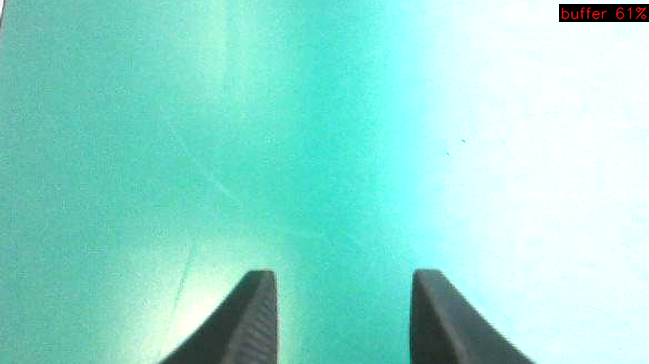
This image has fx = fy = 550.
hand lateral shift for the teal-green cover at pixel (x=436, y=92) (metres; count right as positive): 0.06
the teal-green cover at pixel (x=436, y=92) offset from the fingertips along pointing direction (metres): 0.27
